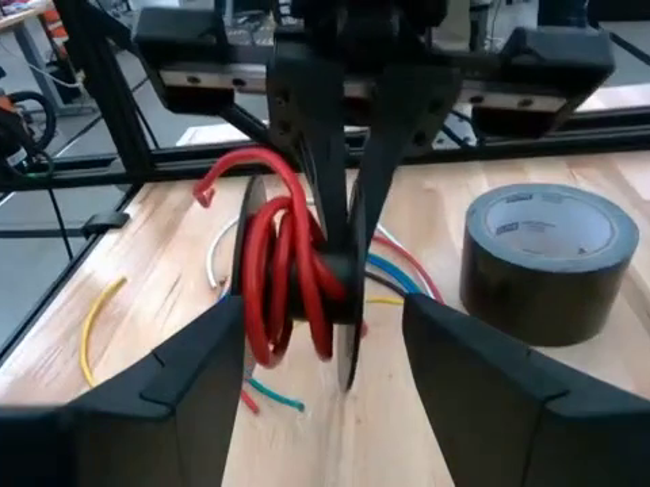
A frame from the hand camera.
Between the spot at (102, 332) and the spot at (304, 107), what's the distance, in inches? roughly 12.8 inches
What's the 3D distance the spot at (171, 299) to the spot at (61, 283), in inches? roughly 5.7 inches
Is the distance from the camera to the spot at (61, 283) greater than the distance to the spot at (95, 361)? yes
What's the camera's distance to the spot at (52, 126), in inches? roughly 111.1 inches
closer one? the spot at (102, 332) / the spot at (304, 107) the spot at (304, 107)
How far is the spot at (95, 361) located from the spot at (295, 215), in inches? roughly 12.3 inches
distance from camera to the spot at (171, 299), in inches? roughly 16.1 inches
